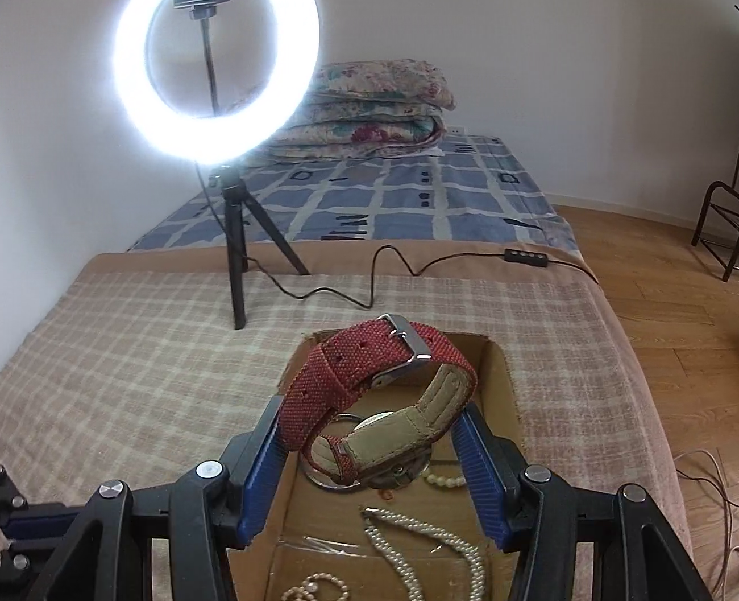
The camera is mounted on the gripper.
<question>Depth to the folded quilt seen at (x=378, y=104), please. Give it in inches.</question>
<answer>37.5 inches.</answer>
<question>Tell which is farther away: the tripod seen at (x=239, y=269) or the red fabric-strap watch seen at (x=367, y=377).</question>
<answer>The tripod.</answer>
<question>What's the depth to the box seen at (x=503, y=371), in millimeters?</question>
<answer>258 millimeters.</answer>
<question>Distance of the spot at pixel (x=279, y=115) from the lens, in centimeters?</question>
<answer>31.2 centimeters.</answer>
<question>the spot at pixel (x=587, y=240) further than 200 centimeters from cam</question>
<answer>No.</answer>
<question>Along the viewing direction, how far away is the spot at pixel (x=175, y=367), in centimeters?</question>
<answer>37.1 centimeters.</answer>
